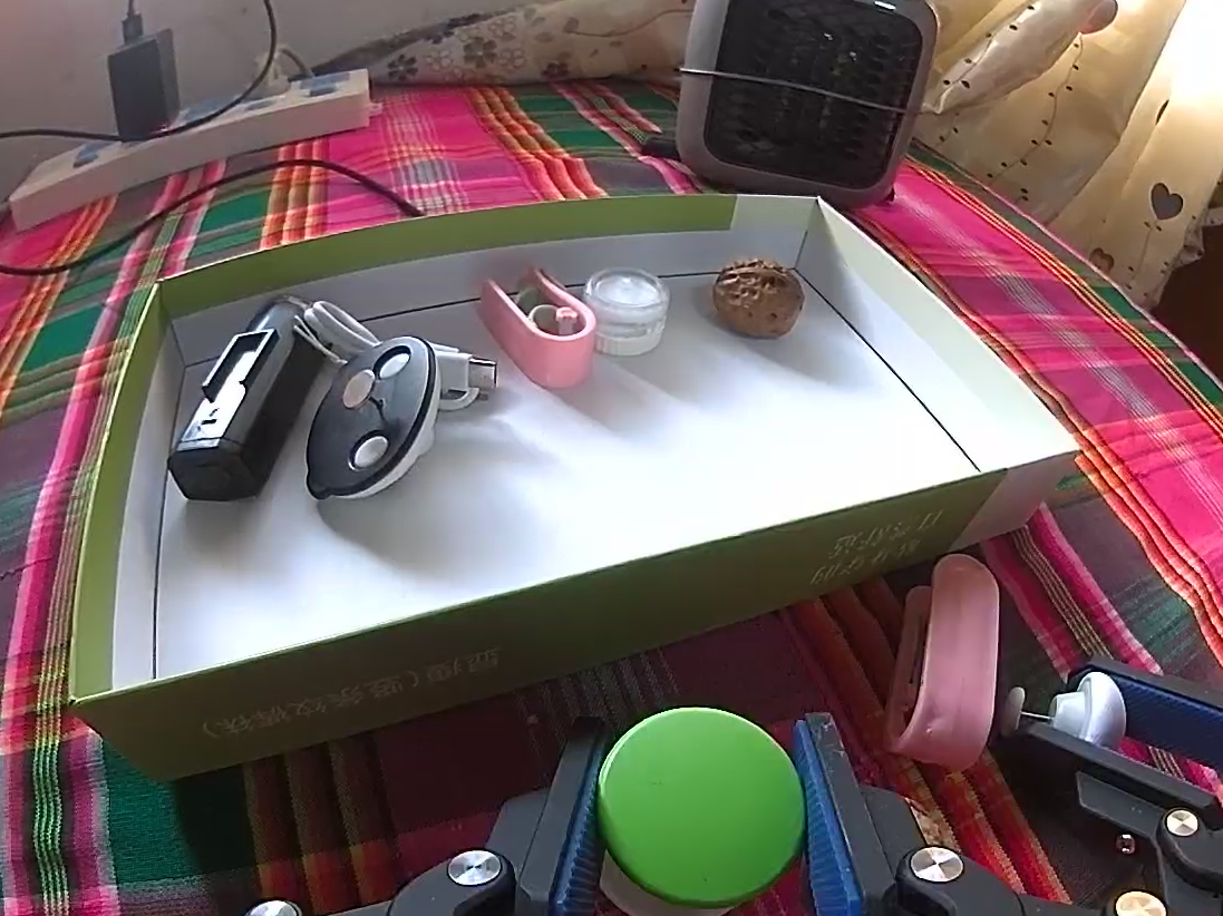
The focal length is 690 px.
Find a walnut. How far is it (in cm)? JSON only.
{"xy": [757, 296], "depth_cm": 21.3}
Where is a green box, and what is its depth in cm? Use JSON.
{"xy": [522, 650], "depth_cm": 12.4}
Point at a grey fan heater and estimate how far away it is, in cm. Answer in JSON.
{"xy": [805, 88], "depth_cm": 26.2}
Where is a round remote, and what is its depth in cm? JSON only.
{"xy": [370, 427], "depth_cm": 14.9}
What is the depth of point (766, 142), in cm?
28.8
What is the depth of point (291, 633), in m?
0.132
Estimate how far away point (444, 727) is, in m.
0.130
